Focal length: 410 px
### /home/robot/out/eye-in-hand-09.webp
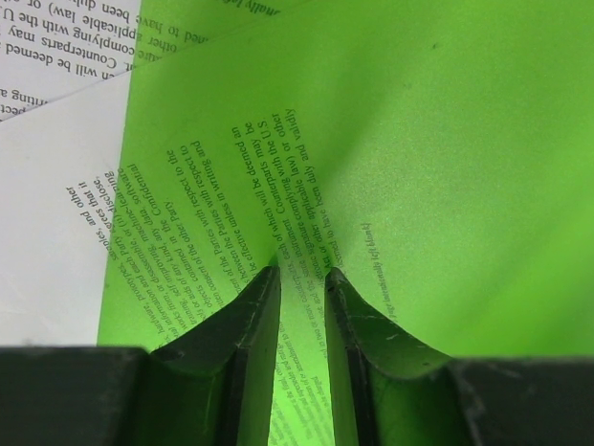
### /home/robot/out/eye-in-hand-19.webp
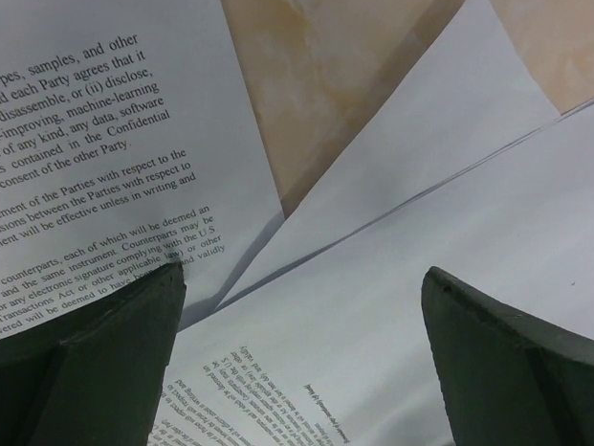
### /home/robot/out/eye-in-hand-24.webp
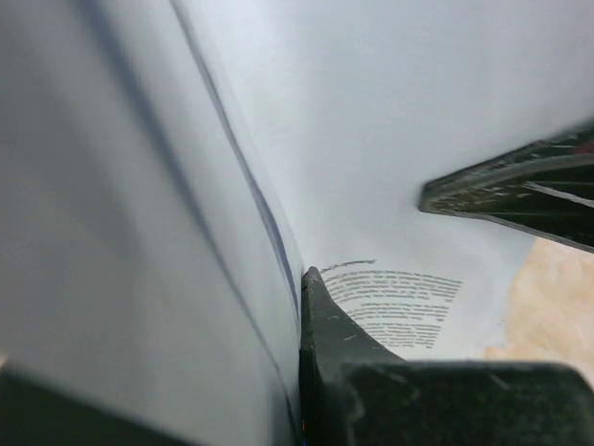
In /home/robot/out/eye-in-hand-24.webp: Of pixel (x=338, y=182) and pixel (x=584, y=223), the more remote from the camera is pixel (x=584, y=223).
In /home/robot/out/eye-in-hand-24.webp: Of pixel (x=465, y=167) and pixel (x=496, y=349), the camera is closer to pixel (x=465, y=167).
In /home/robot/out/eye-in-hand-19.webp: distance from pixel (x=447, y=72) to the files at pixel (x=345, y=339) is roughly 123 millimetres
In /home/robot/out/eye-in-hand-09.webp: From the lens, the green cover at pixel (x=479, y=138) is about 133 millimetres away.
